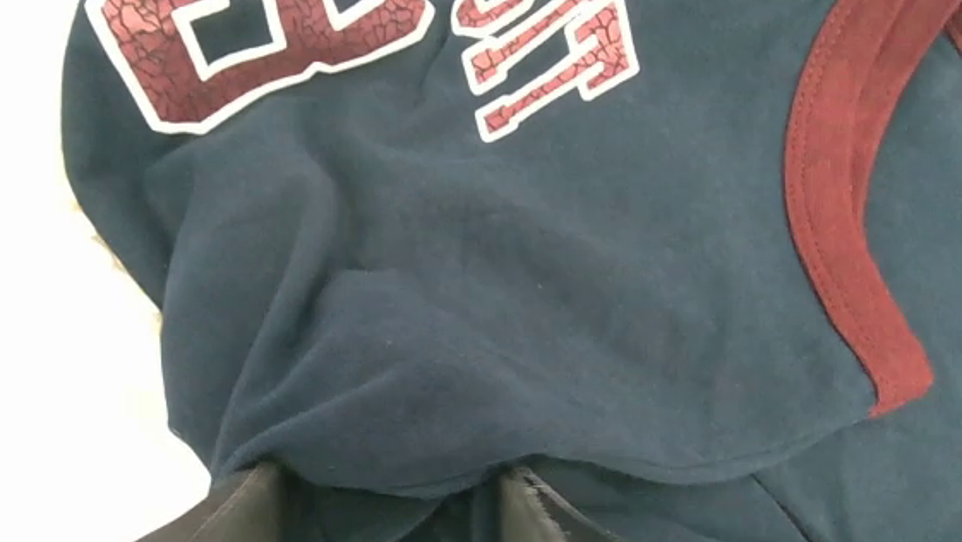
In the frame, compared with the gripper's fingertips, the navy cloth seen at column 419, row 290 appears higher.
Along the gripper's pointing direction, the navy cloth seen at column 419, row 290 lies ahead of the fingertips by 5.9cm.
